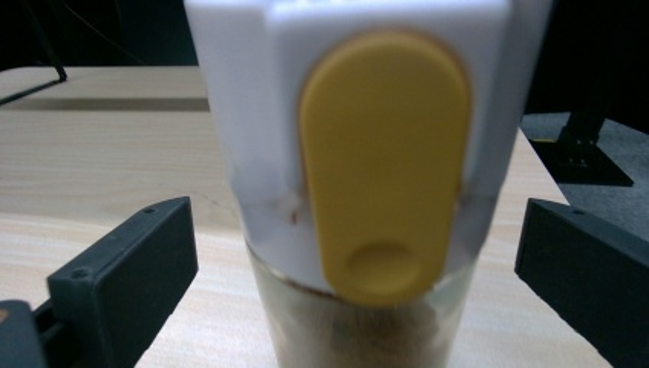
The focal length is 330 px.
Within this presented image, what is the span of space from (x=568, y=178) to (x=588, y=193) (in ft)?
0.261

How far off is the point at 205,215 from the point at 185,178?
1.76 inches

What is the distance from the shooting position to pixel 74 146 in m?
0.252

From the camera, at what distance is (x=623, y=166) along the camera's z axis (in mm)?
1216

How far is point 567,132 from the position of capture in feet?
4.034

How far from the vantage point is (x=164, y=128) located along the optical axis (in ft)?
0.889

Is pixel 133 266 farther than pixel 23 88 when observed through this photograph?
No

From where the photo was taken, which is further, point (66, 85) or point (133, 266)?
point (66, 85)

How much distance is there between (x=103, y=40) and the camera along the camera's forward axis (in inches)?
58.19

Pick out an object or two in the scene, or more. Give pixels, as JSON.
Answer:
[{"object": "yellow flip lid", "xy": [368, 167]}]

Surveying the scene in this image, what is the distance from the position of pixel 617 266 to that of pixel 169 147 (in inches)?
9.67

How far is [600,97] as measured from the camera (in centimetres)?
108.8

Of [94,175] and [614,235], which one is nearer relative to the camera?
[614,235]

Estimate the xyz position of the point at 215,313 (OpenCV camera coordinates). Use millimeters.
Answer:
(-39, 47, 119)

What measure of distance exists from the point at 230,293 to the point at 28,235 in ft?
0.385

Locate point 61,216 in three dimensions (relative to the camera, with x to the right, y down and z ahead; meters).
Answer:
(-0.139, 0.018, 0.175)

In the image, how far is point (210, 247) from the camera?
5.84 inches

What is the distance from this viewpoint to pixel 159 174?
0.681ft
